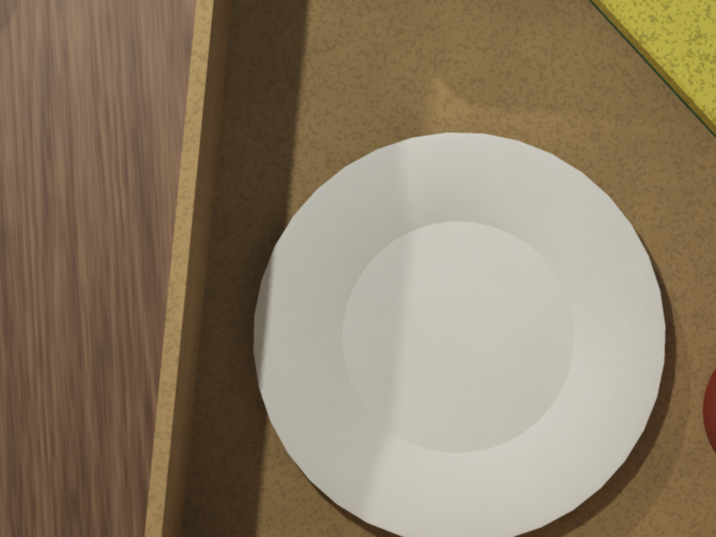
How far is pixel (336, 44) to the plate at (459, 337)? Tell me briefly.
Measured in 3D, the distance from pixel (336, 44) to the plate at (459, 337) is 15.4cm.
What depth does the camera see the plate at (459, 337) at? Tell me briefly.
The plate at (459, 337) appears at a camera distance of 100.4cm.
depth from camera for pixel (582, 28)
Tell me briefly.
The estimated depth of pixel (582, 28) from the camera is 100.4cm.
Estimate how far pixel (582, 28) lies from pixel (265, 500) in the physical scene. Tell me briefly.
The segment joining pixel (265, 500) and pixel (582, 28) has a length of 27.6cm.
How far is pixel (666, 284) from me, looking through this camera? Tell me briefly.
The estimated depth of pixel (666, 284) from the camera is 100.7cm.
How far away from the viewer does pixel (194, 407) sit? Tell me briefly.
The distance from the camera to pixel (194, 407) is 100.9cm.
Distance of pixel (265, 500) from the lens? Tell me briefly.
Pixel (265, 500) appears at a camera distance of 101.0cm.
What distance is there between pixel (194, 407) and pixel (666, 284)? Tell me briefly.
Straight-line distance, pixel (194, 407) to pixel (666, 284): 23.7cm.
